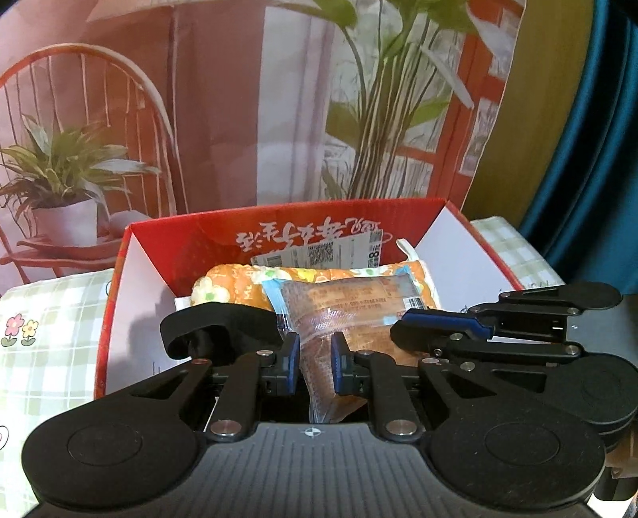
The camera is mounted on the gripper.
<question>Compare the depth of the spot at (266, 256) and the spot at (503, 79); which is closer to the camera?</question>
<answer>the spot at (266, 256)</answer>
<question>Distance from camera to the spot at (183, 113) minus distance to the spot at (362, 204): what is it (meters)?</question>
<answer>0.056 m</answer>
<question>i need the depth for the spot at (151, 213)
(Unit: meters)</question>
<answer>0.399 m</answer>
<question>From this vantage point, how far off is the spot at (447, 61) (meters)?</question>
<answer>0.314 m</answer>
<question>So how far away from us is the spot at (326, 42) in this picture (meters)?</question>
<answer>0.283 m</answer>
<question>Please estimate how far the spot at (183, 113) lies from the spot at (151, 213). (Unit: meters)</question>
<answer>0.162 m</answer>
<question>Distance, the spot at (503, 79) to the spot at (266, 256) (meters)?</question>
<answer>0.461 m</answer>
